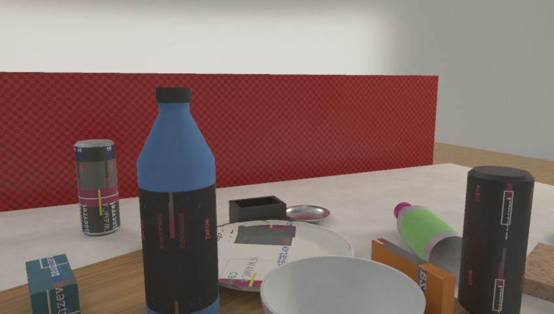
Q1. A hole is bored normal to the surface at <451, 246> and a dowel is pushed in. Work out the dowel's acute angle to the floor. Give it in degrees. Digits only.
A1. 0

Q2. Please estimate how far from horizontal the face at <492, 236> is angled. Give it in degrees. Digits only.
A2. 90

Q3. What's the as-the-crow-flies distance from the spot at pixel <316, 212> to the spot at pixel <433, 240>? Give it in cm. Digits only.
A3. 25

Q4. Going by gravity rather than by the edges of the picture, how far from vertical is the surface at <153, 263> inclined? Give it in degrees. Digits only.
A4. 0

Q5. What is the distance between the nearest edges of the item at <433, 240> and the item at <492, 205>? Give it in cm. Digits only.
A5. 3

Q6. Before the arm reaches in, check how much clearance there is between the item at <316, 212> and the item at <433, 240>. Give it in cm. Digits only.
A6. 10

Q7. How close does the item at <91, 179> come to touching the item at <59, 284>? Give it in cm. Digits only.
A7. 15

